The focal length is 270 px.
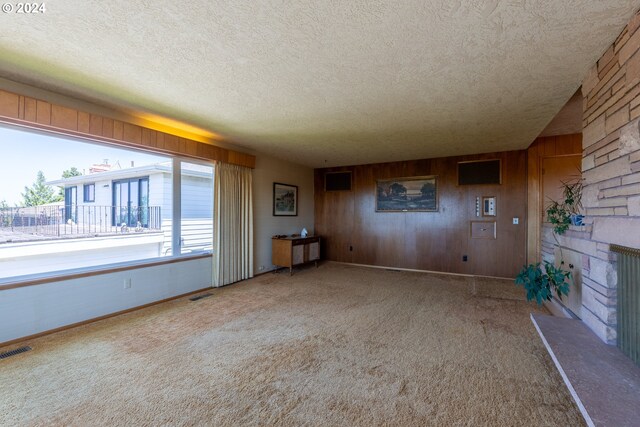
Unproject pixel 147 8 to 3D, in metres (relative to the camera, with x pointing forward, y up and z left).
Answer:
(1.63, 1.23, 1.04)

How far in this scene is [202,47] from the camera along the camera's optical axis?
79.4 inches

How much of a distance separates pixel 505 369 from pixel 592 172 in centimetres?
179

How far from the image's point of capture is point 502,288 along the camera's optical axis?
4.52 metres

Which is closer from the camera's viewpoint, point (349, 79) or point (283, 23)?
point (283, 23)

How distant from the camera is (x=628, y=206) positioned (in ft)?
5.89

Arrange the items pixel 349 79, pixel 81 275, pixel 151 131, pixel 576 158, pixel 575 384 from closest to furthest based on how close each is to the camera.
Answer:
pixel 575 384, pixel 349 79, pixel 81 275, pixel 151 131, pixel 576 158

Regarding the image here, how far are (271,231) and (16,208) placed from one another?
12.2 ft

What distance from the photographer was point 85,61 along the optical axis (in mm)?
2211

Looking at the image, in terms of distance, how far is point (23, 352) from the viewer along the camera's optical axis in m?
2.43

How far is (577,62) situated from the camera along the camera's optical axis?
7.22ft

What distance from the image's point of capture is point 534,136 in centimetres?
429

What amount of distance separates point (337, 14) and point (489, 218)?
512cm

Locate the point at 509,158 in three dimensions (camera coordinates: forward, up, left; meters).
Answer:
(5.25, 1.06, -3.65)

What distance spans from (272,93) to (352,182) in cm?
423

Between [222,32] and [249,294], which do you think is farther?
[249,294]

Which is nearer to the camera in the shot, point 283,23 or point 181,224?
point 283,23

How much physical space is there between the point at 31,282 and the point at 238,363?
2.29 metres

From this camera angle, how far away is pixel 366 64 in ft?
7.33

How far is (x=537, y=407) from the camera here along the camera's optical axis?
1755mm

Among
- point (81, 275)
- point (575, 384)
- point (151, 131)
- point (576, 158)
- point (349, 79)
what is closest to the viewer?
point (575, 384)

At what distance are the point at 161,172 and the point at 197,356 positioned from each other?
2.76m

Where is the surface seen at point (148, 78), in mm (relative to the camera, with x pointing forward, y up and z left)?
(2492, 1236, 1570)
